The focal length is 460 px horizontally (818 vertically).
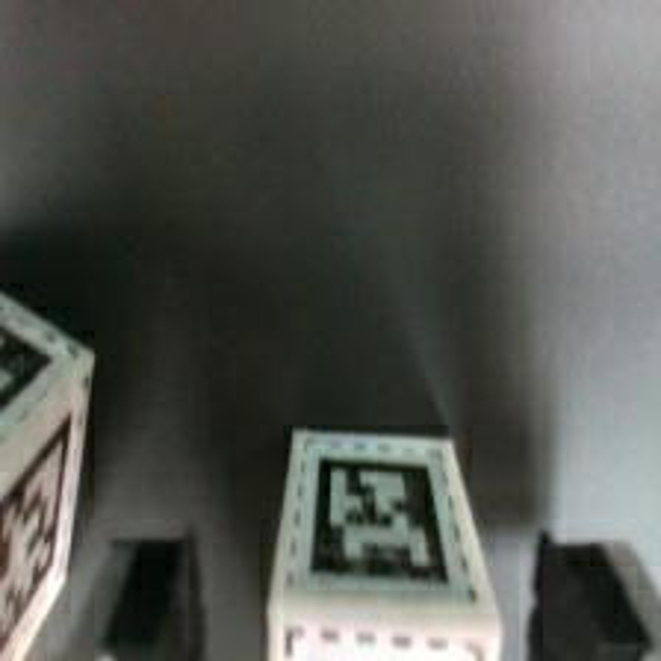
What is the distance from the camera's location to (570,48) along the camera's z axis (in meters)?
0.08

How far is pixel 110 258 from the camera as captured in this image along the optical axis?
0.282 ft

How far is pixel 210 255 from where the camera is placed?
3.36 inches

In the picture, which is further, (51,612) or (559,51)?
(51,612)

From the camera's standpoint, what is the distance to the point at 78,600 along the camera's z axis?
99mm

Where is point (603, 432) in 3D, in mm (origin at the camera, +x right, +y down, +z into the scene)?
(51, 11, 88)

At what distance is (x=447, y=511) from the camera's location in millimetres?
76

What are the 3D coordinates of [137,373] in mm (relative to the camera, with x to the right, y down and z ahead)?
(-38, 5, 90)

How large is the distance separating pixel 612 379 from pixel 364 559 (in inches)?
2.04

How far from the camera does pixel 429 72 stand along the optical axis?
0.258 feet

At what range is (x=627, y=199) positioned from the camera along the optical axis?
81 millimetres

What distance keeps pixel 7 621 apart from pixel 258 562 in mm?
43

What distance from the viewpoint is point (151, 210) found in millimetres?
84

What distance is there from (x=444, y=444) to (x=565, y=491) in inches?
0.96

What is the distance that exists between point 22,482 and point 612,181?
0.332 feet

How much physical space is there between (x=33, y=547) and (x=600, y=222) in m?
0.10

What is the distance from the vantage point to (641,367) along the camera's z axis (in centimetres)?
8.6

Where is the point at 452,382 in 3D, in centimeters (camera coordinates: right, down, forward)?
(2.2, 0.6, 8.8)

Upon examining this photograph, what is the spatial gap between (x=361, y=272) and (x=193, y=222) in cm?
3.1
